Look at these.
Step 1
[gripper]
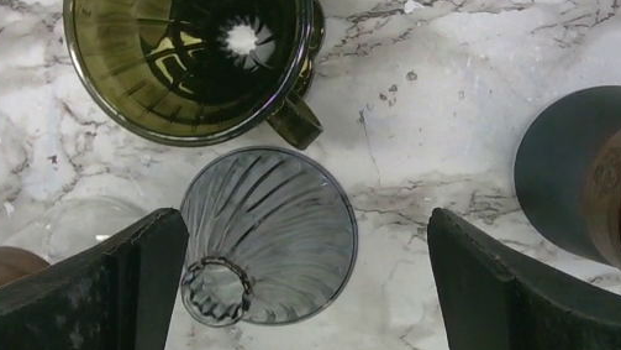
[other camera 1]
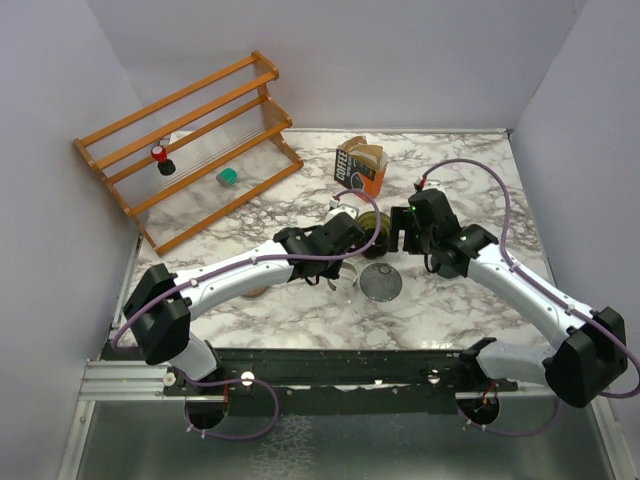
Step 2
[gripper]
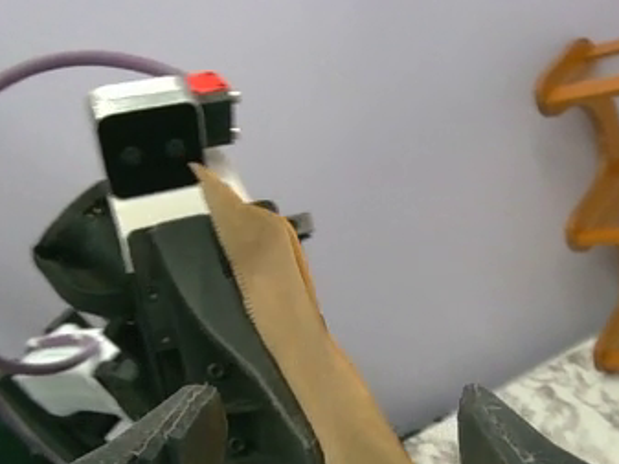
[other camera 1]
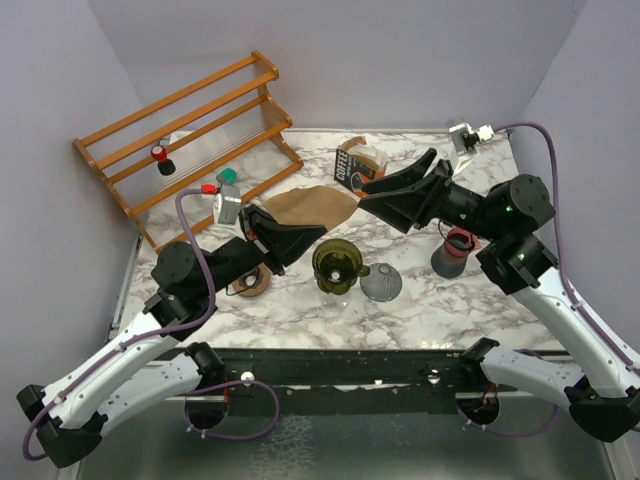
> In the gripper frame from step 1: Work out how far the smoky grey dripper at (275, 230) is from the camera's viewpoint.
It's about 28.6cm away.
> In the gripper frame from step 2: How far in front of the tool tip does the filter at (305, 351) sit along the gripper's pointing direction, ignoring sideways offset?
Close to 3.6cm.
